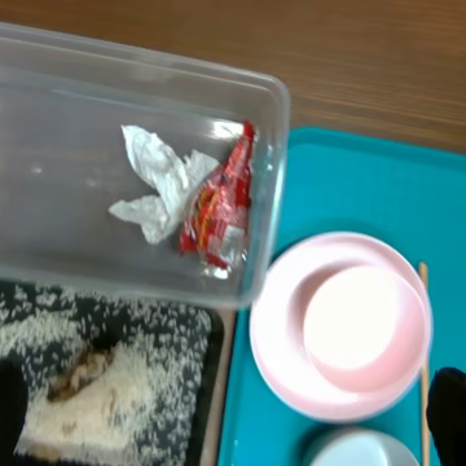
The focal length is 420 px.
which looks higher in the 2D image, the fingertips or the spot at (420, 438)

The fingertips are higher in the 2D image.

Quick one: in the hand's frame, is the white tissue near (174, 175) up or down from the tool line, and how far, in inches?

You'd move 2.1 inches down.

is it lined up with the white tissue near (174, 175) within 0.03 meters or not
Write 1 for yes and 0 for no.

0

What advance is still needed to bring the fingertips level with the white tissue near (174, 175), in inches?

It's 12.2 inches.

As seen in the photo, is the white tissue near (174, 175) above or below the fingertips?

The white tissue near (174, 175) appears above the fingertips in the photo.

